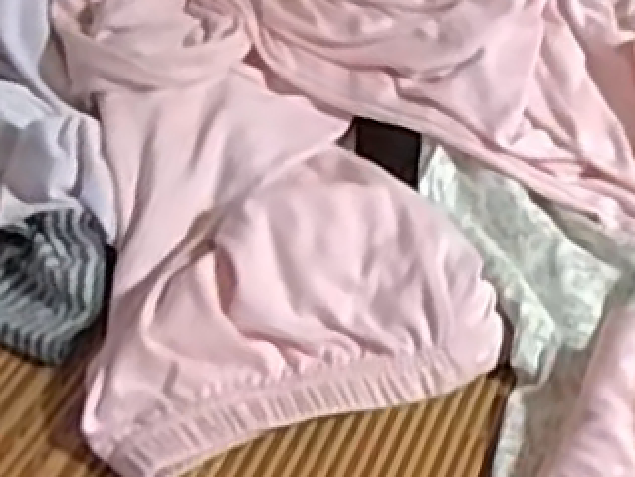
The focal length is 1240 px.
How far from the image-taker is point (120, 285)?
60.9 cm

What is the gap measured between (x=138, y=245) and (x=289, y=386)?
0.108 metres

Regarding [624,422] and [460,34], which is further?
[460,34]

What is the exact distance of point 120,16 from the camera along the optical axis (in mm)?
672

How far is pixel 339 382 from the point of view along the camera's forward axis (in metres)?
0.576

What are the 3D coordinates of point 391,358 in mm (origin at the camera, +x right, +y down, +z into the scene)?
(34, 56, 584)

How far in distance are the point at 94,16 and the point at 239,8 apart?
0.258ft

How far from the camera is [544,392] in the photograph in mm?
571

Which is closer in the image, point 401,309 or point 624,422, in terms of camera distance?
point 624,422

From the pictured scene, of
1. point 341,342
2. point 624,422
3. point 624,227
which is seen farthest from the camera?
point 624,227

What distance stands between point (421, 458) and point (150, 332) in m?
0.132

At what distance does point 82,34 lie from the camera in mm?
683

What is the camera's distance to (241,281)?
0.579 m

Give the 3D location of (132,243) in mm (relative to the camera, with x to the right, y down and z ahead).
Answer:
(-88, 2, 617)

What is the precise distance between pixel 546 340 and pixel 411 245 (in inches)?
3.14

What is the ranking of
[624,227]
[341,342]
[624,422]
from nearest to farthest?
[624,422] < [341,342] < [624,227]

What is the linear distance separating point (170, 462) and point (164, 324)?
62mm

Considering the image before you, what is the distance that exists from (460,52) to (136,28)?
17.4cm

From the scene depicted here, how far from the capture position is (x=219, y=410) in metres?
0.555

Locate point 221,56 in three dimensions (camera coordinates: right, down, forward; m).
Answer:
(-0.052, -0.099, 0.682)

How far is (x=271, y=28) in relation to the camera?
0.703 metres

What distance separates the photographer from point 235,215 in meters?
0.600
